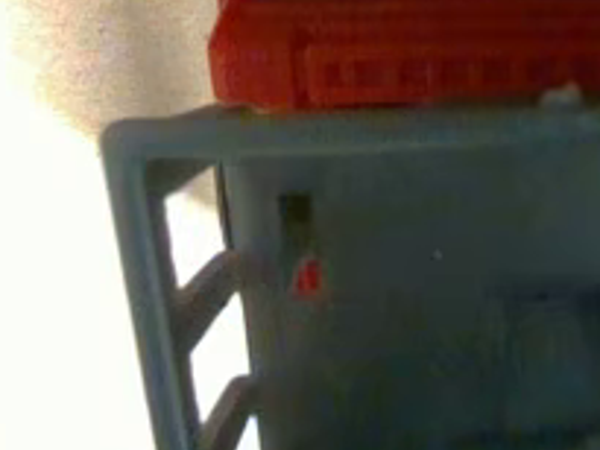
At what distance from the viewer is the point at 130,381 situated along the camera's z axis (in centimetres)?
14.4

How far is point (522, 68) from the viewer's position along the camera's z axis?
0.074 m

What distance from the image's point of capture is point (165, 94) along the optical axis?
126 mm

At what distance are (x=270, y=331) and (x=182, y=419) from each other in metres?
0.016

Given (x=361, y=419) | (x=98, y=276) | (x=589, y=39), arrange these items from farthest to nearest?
(x=98, y=276) → (x=361, y=419) → (x=589, y=39)

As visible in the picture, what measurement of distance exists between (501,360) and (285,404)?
2.1 centimetres

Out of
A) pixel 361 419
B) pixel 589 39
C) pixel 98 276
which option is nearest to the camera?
pixel 589 39

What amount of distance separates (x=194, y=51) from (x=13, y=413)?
0.062 metres

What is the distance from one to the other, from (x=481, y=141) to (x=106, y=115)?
0.232 ft

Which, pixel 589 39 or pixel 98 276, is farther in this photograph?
pixel 98 276

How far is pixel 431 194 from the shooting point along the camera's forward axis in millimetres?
84

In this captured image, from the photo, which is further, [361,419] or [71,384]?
[71,384]

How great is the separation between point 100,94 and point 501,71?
0.221 ft

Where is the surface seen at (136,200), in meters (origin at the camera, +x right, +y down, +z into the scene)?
(-0.011, -0.002, 0.073)

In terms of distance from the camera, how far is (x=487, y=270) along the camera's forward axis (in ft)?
0.281

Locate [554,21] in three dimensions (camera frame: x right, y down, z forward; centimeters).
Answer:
(2.0, -1.6, 7.3)

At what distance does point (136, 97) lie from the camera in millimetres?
127

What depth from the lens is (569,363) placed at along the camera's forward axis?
0.087 meters

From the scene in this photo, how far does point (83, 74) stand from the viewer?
127 mm

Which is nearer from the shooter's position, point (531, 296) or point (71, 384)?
point (531, 296)

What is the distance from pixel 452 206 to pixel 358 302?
1.3 cm

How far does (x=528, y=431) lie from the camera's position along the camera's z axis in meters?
0.089

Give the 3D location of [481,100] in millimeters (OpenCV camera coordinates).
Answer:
(14, -10, 74)
